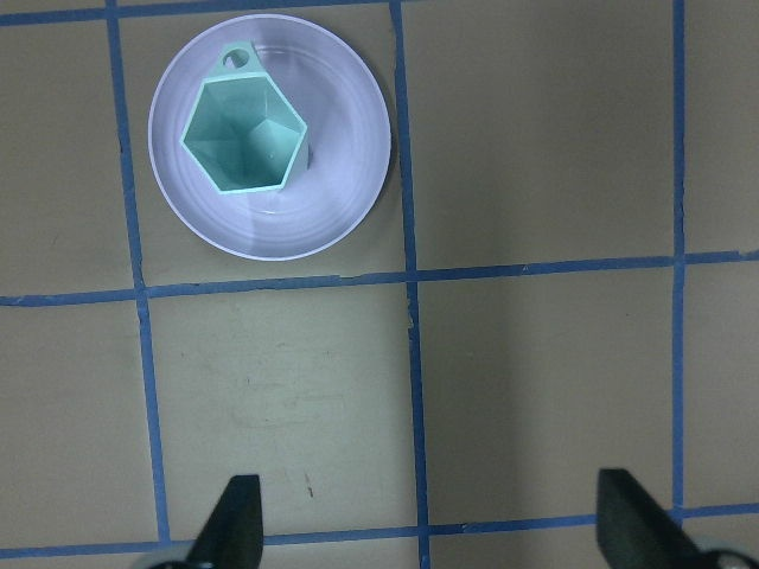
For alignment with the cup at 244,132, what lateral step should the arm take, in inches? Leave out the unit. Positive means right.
-5.2

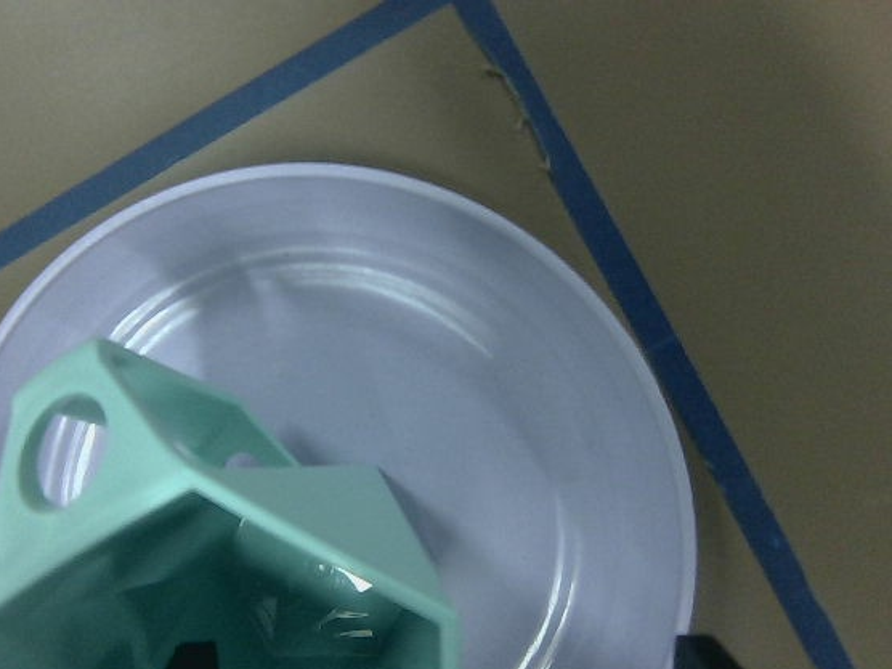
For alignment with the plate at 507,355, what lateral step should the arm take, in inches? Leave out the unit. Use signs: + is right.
0.8

